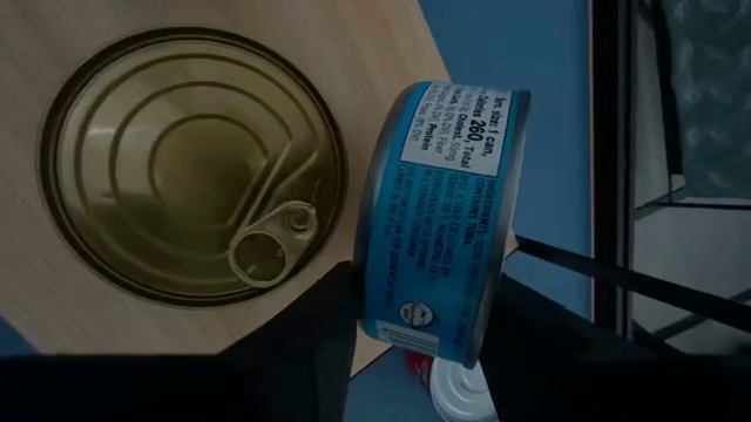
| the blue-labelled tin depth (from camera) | 0.084 meters |
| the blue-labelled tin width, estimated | 0.033 meters |
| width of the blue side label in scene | 0.027 meters |
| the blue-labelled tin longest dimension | 0.068 meters |
